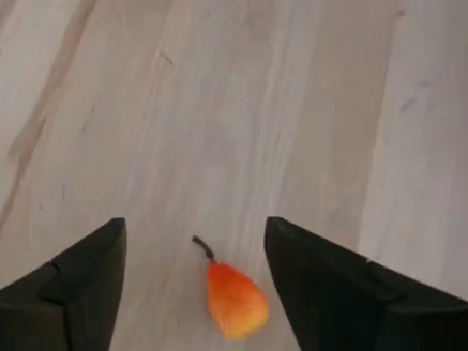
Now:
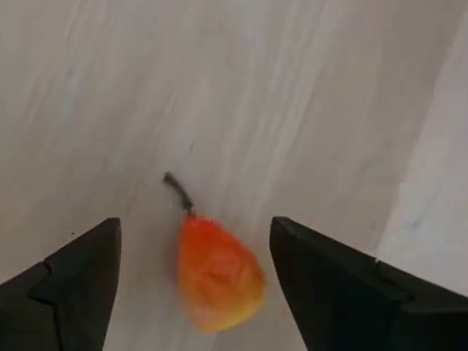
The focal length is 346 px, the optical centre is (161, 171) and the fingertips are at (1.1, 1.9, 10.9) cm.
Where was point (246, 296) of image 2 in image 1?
[255, 312]
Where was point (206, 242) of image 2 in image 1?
[224, 278]
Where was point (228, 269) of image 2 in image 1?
[239, 294]
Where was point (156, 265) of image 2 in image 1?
[196, 304]
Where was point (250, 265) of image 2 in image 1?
[254, 291]
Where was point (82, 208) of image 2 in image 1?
[142, 266]
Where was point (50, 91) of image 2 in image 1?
[116, 193]
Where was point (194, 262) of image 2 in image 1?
[216, 291]
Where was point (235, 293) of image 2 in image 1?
[245, 309]
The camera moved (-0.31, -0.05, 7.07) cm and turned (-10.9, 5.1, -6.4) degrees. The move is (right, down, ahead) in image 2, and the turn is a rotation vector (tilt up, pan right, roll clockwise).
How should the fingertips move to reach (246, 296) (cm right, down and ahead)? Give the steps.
Match in image 1: (255, 312)
Lens distortion: small
Without the rotation = (255, 312) rotated by (10.9, -5.1, 6.4) degrees = (207, 245)
Shift in y = 245 - 296 = -51 px
Pixels from centre = 245 - 171 = 74 px
Depth = (focal length * move down - pixels from centre * move ahead) / shift = (346 * (-0.05) - 74 * 7.07) / (-51) = (-17.3 - 523.18) / (-51) = -540.48 / (-51) = 10.6 cm
Right of the camera = (x - centre x) * depth / focal length = (246 - 161) * 10.6 / 346 = 2.6 cm
Down from the camera = (y - centre y) * depth / focal length = (296 - 171) * 10.6 / 346 = 3.8 cm
From the fingertips = (right, down, depth) - fingertips = (2.6, 3.8, 10.6) - (1.1, 1.9, 10.9) = (1.5, 1.9, -0.3) cm
Would closing now pinch that exact spot? maybe
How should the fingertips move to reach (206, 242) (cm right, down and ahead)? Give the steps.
Match in image 1: (224, 278)
Lens distortion: small
Without the rotation = (224, 278) rotated by (10.9, -5.1, 6.4) degrees = (183, 213)
Shift in y = 213 - 242 = -29 px
Pixels from centre = 213 - 171 = 42 px
Depth = (focal length * move down - pixels from centre * move ahead) / shift = (346 * (-0.05) - 42 * 7.07) / (-29) = (-17.3 - 296.94) / (-29) = -314.24 / (-29) = 10.8 cm
Right of the camera = (x - centre x) * depth / focal length = (206 - 161) * 10.8 / 346 = 1.4 cm
Down from the camera = (y - centre y) * depth / focal length = (242 - 171) * 10.8 / 346 = 2.2 cm
From the fingertips = (right, down, depth) - fingertips = (1.4, 2.2, 10.8) - (1.1, 1.9, 10.9) = (0.3, 0.3, -0.1) cm
Would closing now pinch that exact spot? yes
